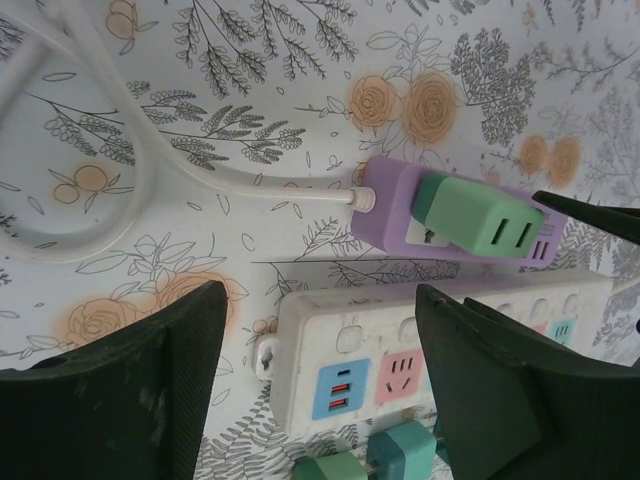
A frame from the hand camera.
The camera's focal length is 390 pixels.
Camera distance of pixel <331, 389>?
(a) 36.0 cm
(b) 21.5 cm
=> (b) 21.5 cm
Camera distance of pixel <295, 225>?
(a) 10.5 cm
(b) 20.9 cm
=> (b) 20.9 cm
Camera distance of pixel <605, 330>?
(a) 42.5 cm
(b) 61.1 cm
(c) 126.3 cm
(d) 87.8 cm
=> (a) 42.5 cm
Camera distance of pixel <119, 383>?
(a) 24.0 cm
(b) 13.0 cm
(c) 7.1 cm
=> (c) 7.1 cm
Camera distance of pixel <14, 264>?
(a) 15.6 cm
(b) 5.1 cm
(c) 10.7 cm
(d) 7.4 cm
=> (a) 15.6 cm
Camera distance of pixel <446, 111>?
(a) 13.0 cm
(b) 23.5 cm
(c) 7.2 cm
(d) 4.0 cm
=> (b) 23.5 cm
